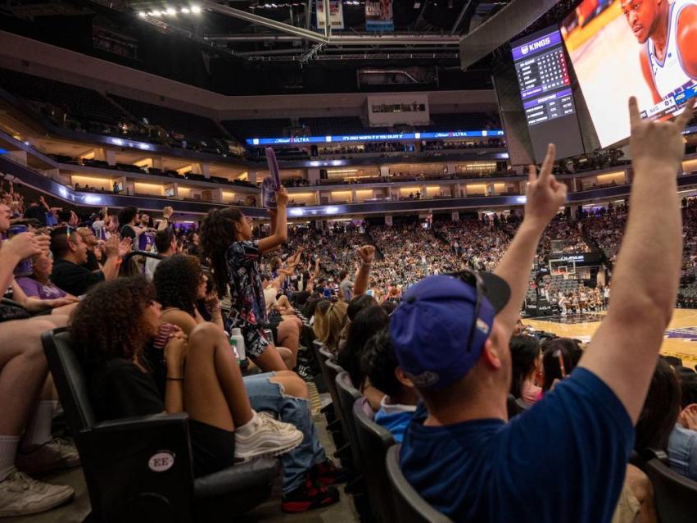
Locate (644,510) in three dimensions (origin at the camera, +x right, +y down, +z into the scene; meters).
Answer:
(0.98, 0.82, 1.62)

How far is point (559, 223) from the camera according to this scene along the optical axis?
34.6 m

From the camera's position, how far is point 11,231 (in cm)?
364

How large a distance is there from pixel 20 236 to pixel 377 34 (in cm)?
2845

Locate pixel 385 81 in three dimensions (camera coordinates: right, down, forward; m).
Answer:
(2.93, -14.25, 39.03)

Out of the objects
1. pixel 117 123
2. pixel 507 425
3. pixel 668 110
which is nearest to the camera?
pixel 507 425

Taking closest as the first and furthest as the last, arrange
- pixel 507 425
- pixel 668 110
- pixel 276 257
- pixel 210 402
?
pixel 507 425 < pixel 210 402 < pixel 668 110 < pixel 276 257

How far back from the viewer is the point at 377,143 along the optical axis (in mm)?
39036

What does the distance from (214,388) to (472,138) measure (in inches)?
1610

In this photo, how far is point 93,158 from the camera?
2894 cm

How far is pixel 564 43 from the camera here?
7.80m

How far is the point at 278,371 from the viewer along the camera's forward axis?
10.7ft

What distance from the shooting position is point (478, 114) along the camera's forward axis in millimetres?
40772

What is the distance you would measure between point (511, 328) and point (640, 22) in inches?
254

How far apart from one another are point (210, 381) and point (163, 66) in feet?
112

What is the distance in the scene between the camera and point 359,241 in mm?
33461

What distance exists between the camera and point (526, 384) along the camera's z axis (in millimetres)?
2683

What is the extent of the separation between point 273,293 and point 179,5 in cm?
1906

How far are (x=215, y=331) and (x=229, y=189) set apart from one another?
33161mm

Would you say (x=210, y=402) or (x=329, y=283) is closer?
(x=210, y=402)

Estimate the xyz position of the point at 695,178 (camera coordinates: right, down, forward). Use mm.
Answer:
(21183, -5071, 29780)

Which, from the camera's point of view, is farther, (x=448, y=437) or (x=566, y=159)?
(x=566, y=159)
